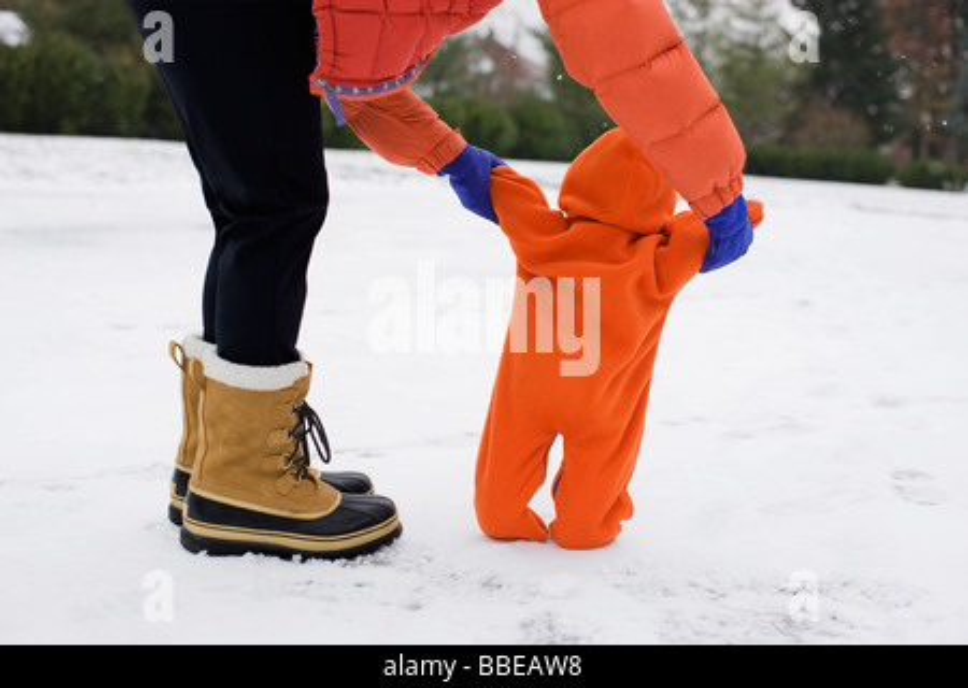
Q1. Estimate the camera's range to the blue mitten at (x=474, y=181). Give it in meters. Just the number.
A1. 2.03

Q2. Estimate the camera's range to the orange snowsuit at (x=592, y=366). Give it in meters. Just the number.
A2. 1.97

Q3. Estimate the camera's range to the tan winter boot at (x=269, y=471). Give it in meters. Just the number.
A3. 2.01

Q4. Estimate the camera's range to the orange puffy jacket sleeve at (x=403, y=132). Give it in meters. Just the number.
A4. 2.02

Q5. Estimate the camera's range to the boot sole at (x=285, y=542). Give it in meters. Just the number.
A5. 1.99

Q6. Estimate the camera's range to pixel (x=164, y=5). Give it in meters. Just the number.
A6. 1.87

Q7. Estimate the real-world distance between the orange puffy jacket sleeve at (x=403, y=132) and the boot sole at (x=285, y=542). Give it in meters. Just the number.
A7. 0.60

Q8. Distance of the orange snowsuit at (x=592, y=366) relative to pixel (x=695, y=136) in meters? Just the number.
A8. 0.36

